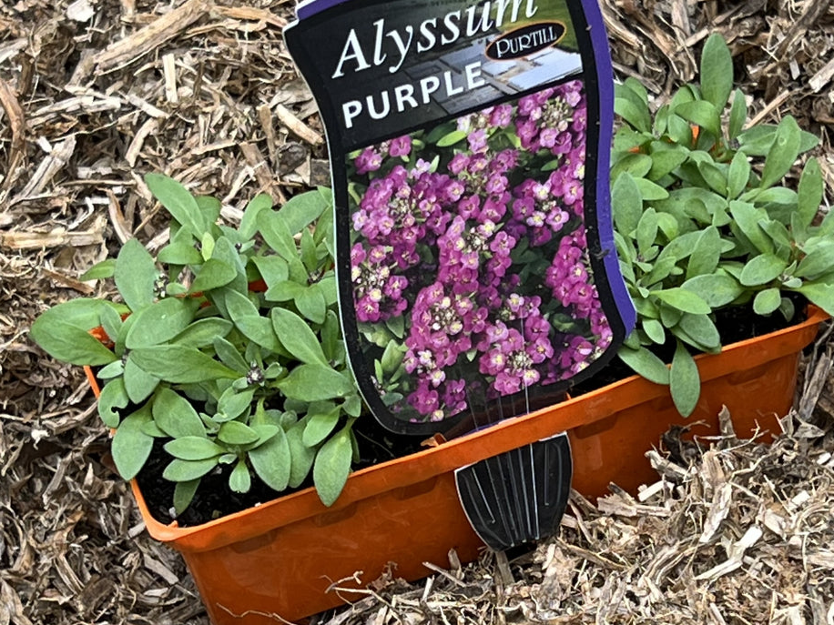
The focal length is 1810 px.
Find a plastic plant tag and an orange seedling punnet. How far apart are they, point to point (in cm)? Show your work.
Plastic plant tag: at (470, 180), depth ~ 36.9 cm
Orange seedling punnet: at (425, 504), depth ~ 39.7 cm
Difference in the image plane ~ 7.0 cm
Depth difference = 39.7 - 36.9 = 2.8 cm
Total distance = sqrt(difference in the image plane**2 + depth difference**2) = sqrt(7.0**2 + 2.8**2) = 7.5 cm
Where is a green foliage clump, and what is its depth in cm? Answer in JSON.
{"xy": [721, 223], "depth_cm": 40.9}
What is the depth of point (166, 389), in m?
0.38
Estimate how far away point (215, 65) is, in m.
0.47
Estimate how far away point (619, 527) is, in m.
0.41
